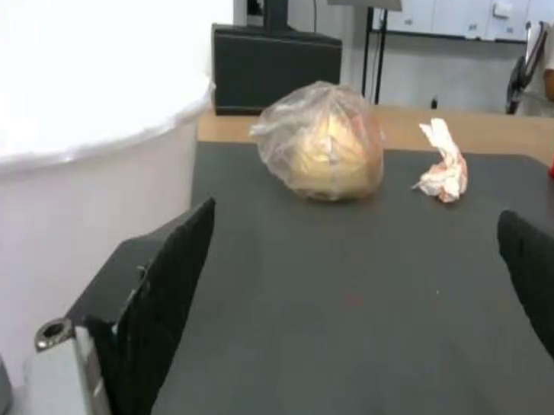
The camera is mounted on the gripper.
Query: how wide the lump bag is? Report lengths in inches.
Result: 4.2
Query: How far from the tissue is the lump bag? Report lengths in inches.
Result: 5.4
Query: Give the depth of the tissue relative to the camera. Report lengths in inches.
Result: 14.8
